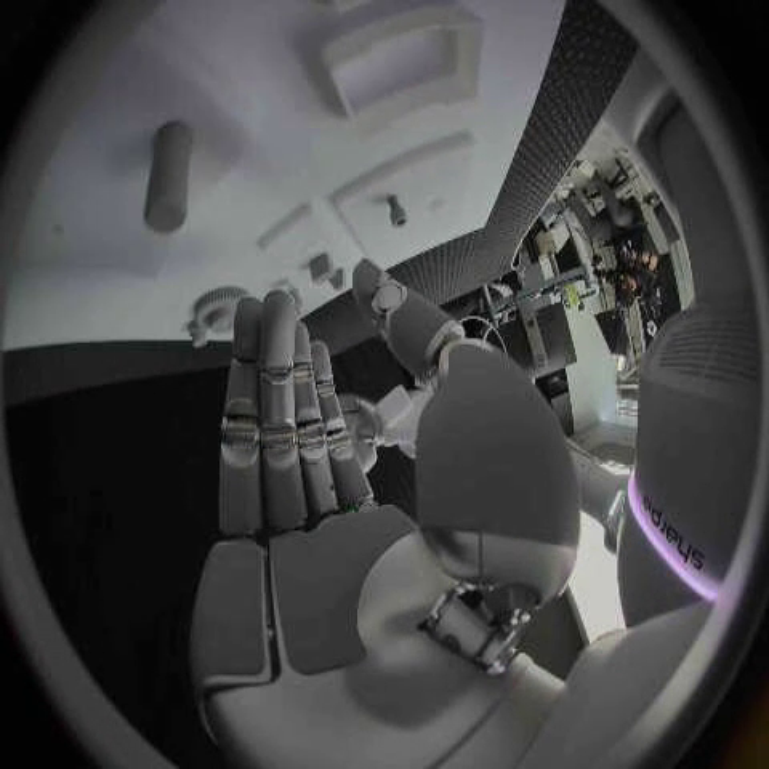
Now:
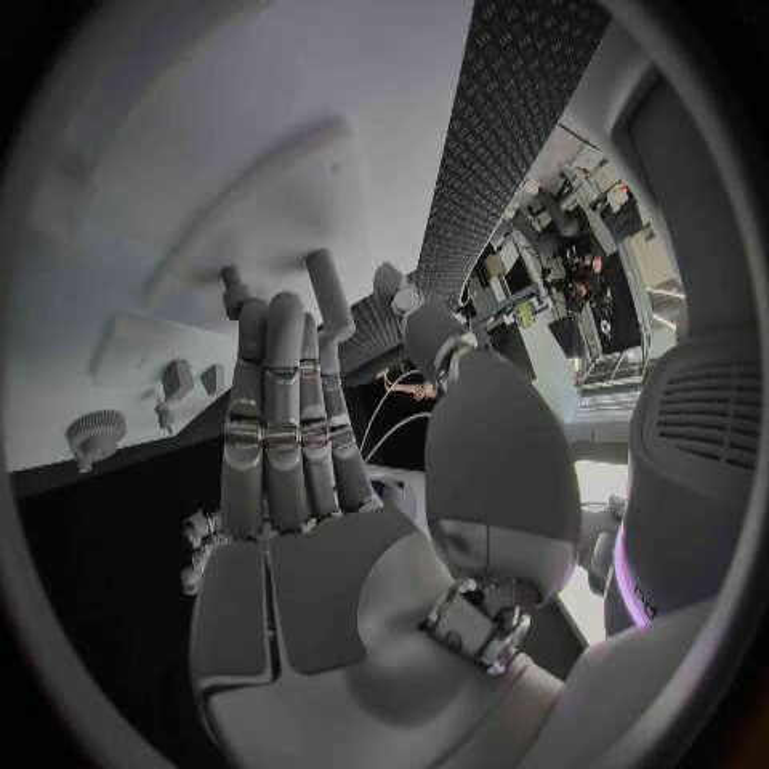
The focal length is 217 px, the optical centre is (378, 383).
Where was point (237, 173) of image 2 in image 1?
[423, 149]
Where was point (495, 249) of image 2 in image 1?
[547, 226]
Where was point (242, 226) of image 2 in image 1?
[412, 175]
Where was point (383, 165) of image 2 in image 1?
[484, 160]
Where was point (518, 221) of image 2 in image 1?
[572, 202]
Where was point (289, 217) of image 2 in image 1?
[433, 177]
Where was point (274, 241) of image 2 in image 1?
[421, 188]
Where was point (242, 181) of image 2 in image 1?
[423, 154]
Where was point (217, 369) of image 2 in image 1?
[342, 271]
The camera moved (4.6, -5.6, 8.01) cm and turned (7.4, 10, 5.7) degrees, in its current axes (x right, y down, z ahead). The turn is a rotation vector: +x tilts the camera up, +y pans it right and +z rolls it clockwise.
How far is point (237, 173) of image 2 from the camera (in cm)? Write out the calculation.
Same point in image 1: (423, 149)
Lens distortion: too large to triangulate
Estimated depth ≈ 5.2 cm
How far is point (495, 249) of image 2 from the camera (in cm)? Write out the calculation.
Same point in image 1: (547, 226)
Lens distortion: too large to triangulate
Estimated depth ≈ 116.7 cm
